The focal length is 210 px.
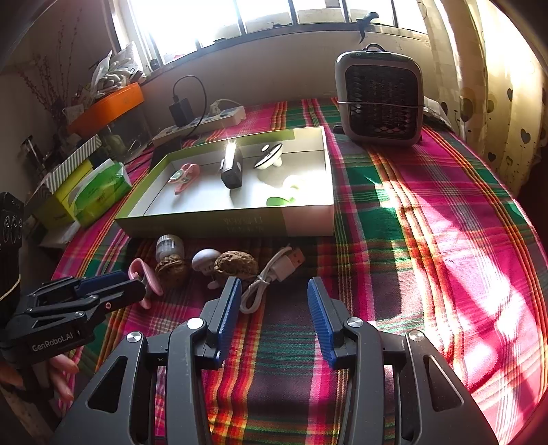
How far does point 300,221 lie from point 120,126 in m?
0.629

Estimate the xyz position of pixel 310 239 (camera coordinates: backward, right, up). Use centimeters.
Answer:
(-17.2, 3.1, -0.8)

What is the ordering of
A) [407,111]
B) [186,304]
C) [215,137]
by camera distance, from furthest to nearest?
[215,137]
[407,111]
[186,304]

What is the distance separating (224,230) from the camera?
182 millimetres

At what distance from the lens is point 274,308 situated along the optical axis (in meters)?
0.139

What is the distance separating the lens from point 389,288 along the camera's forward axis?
5.03 inches

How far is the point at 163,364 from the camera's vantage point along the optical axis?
0.062 m

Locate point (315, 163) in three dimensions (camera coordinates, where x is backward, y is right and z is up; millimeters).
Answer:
(-243, 52, 80)

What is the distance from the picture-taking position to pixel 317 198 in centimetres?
20.1

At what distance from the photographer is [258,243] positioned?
18.0 centimetres

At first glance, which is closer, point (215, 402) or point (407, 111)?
point (215, 402)

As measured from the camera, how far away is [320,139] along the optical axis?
0.249 meters

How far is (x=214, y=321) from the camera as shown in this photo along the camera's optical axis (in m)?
0.080

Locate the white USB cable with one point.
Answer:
[274,270]

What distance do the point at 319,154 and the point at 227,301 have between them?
0.725 feet

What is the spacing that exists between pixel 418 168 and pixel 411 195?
2.47 inches

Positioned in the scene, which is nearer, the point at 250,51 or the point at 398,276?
the point at 398,276

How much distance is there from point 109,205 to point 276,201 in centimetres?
33.2
